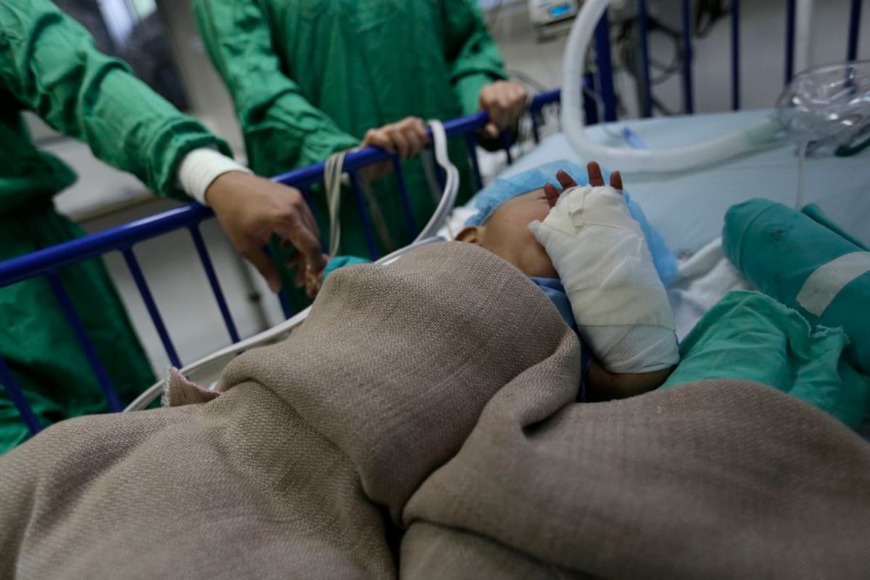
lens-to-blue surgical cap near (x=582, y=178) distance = 68 centimetres
